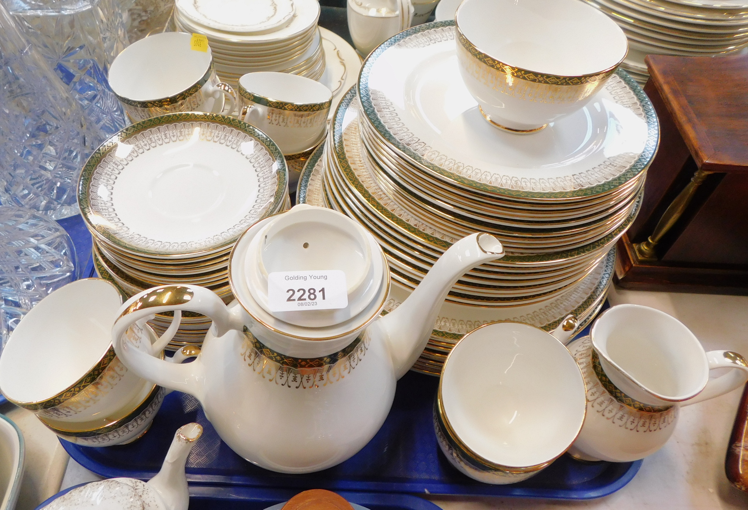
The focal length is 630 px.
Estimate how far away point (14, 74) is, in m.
0.517
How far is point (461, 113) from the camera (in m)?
0.425
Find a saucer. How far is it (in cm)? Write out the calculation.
Pixel: (182, 183)
Endpoints: (78, 201), (285, 165)
Apparent size = √((285 − 78)² + (201 − 165)²) = 210 px
Physical size ≈ 15.2 cm
Depth = focal length × physical size / apparent size = 630 × 15.2 / 210 = 45.6 cm
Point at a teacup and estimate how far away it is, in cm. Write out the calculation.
Pixel: (123, 417)
Endpoints: (69, 441), (198, 353)
Apparent size = √((198 − 69)² + (441 − 353)²) = 156 px
Physical size ≈ 9.9 cm
Depth = focal length × physical size / apparent size = 630 × 9.9 / 156 = 40.0 cm
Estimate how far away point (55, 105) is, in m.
0.549
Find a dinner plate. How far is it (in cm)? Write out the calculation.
Pixel: (481, 316)
Endpoints: (297, 197), (584, 325)
Apparent size = √((584 − 297)² + (325 − 197)²) = 314 px
Physical size ≈ 23.0 cm
Depth = focal length × physical size / apparent size = 630 × 23.0 / 314 = 46.1 cm
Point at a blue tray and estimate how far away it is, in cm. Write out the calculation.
Pixel: (366, 470)
Endpoints: (65, 444), (635, 470)
Apparent size = √((635 − 65)² + (470 − 444)²) = 571 px
Physical size ≈ 38.5 cm
Depth = focal length × physical size / apparent size = 630 × 38.5 / 571 = 42.5 cm
